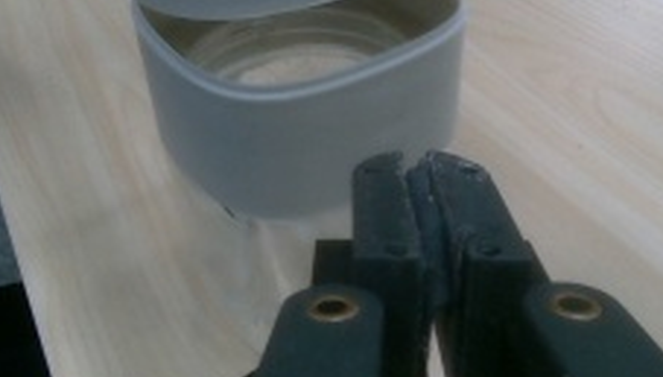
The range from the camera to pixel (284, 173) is 14 centimetres.
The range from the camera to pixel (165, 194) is 26 centimetres.
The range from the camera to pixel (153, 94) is 15 centimetres.
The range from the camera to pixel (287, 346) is 6 centimetres.
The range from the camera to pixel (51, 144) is 28 centimetres.
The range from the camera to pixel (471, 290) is 8 centimetres.
